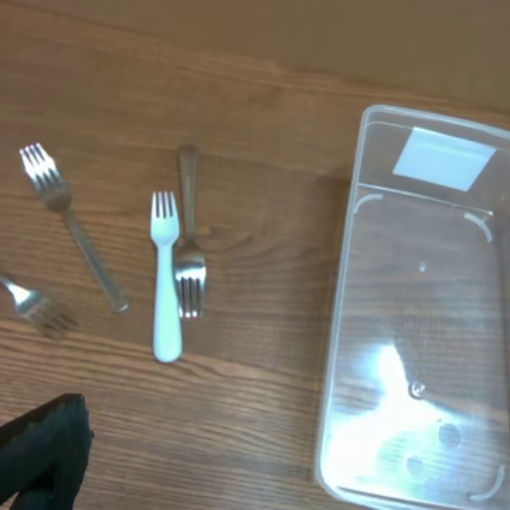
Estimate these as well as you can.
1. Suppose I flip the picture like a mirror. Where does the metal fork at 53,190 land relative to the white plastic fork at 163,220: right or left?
Right.
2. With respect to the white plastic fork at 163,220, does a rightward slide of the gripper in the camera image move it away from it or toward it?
Away from it.
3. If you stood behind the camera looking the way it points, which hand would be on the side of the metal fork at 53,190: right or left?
Left.
